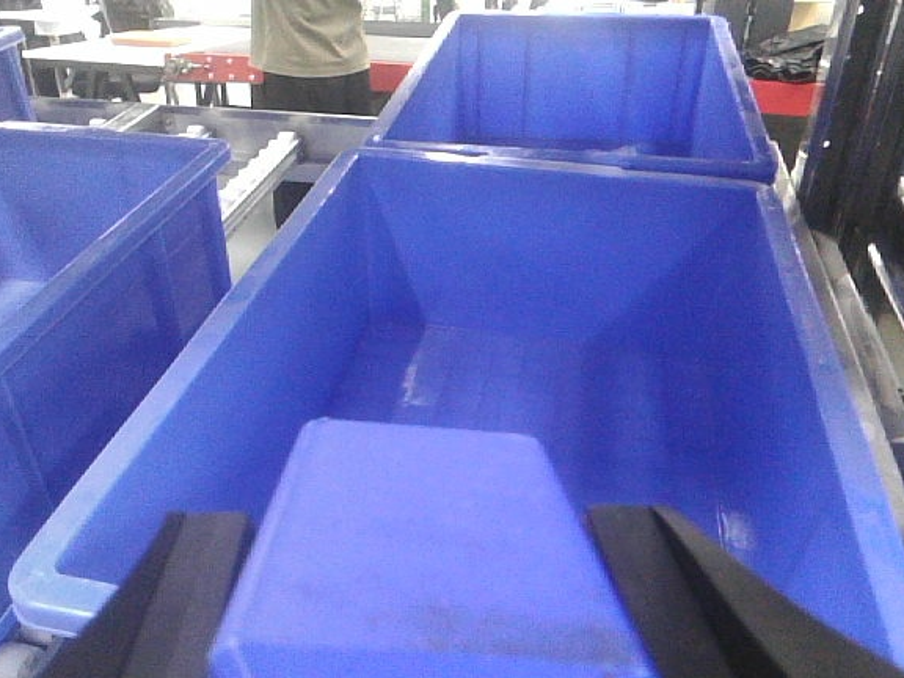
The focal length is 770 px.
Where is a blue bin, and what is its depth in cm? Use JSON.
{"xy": [634, 93], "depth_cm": 106.6}
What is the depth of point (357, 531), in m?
0.087
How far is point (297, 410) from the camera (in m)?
0.571
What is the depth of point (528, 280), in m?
0.696
